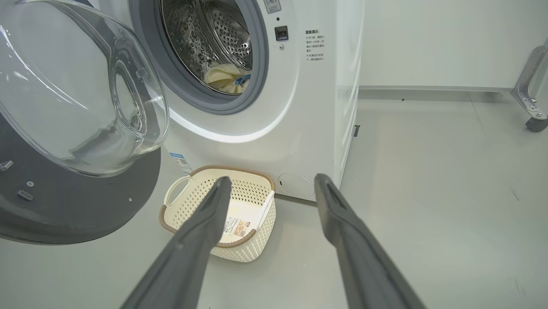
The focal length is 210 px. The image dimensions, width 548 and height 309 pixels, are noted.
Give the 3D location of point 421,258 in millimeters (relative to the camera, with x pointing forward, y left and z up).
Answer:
(463, -335, -237)

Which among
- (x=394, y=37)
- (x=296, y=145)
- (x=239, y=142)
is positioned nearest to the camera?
(x=296, y=145)

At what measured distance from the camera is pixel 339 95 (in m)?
0.387

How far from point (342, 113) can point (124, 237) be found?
755 mm

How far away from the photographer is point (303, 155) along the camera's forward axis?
0.496 metres

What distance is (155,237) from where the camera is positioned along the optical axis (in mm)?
648

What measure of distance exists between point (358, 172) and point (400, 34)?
54.3 cm

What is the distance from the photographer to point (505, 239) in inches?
17.80

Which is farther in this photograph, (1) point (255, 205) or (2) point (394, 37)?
(2) point (394, 37)

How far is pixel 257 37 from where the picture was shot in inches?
14.43

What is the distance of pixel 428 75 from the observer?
825 millimetres

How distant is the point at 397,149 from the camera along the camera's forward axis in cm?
73.3

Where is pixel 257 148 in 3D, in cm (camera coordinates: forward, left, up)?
(54.4, 3.8, 1.0)

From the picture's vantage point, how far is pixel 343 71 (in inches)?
15.36

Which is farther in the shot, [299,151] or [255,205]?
[255,205]

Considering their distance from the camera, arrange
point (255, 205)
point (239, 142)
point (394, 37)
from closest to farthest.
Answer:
point (239, 142) < point (255, 205) < point (394, 37)

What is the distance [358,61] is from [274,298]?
66.3 centimetres

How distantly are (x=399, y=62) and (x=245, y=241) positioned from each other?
0.871 m

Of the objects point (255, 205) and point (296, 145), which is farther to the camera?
point (255, 205)

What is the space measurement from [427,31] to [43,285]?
1.497 meters

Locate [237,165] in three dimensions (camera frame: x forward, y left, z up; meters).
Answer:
(0.628, 0.103, -0.037)

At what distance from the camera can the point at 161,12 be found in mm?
482

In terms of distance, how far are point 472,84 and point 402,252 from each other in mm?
758
